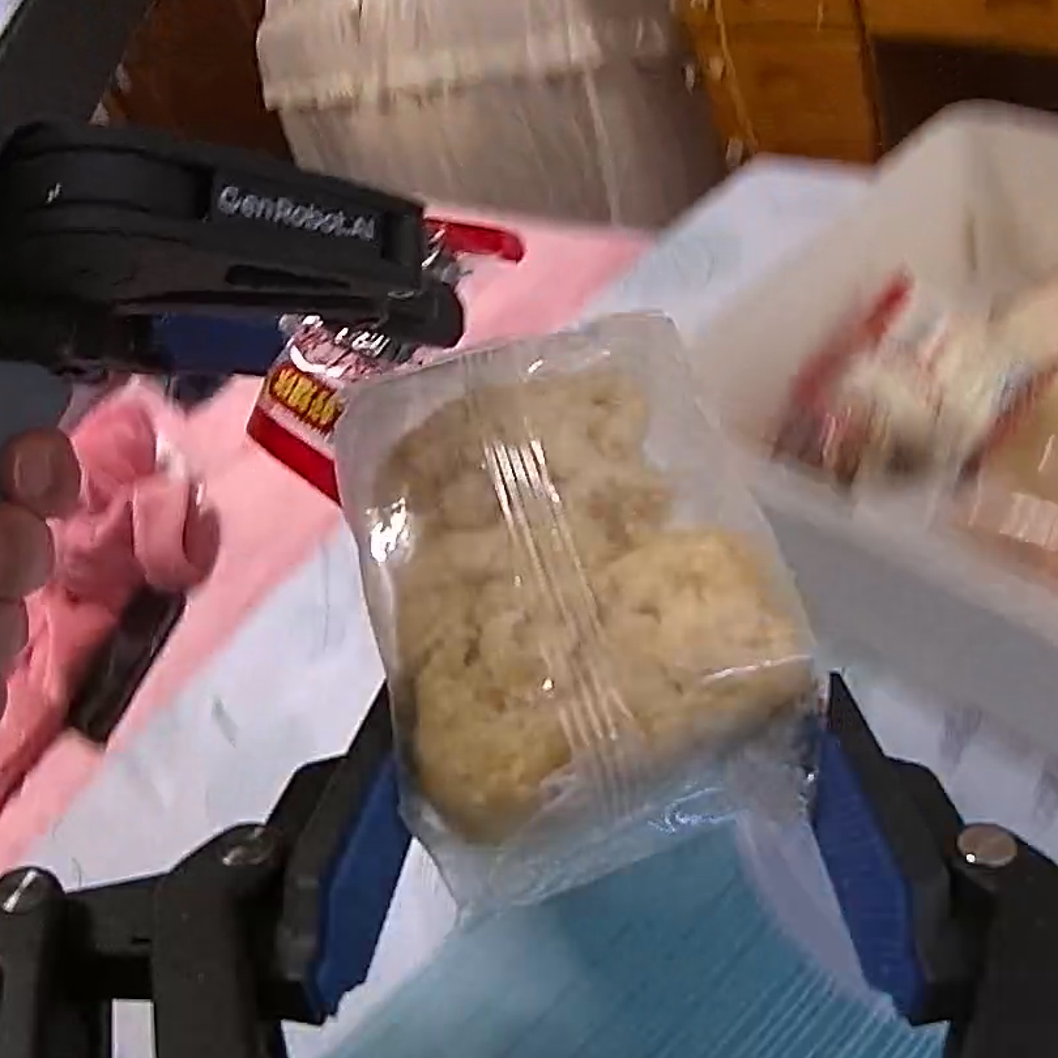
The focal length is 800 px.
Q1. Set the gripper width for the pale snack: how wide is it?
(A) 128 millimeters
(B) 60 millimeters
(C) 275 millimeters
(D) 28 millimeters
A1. (B)

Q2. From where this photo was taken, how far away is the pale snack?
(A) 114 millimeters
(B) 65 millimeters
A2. (A)

